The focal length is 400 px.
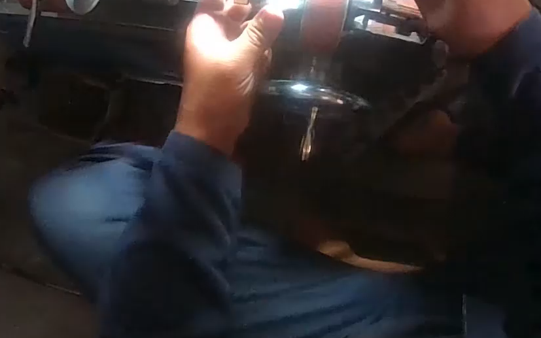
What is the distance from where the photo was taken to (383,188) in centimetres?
75.5

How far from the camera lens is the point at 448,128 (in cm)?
71.2

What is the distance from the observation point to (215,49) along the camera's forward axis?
30.1 centimetres

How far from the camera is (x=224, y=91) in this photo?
0.304 meters

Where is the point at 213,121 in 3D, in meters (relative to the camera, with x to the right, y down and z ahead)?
(-0.045, -0.037, 0.315)

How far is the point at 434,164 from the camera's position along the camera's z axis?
2.274 feet

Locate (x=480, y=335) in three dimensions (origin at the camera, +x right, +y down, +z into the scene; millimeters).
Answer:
(160, 133, 263)

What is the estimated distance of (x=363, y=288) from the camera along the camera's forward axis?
1.379 ft

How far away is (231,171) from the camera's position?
1.193 ft

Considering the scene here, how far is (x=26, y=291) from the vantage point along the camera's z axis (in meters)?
0.919

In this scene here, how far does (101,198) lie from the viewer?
373 mm
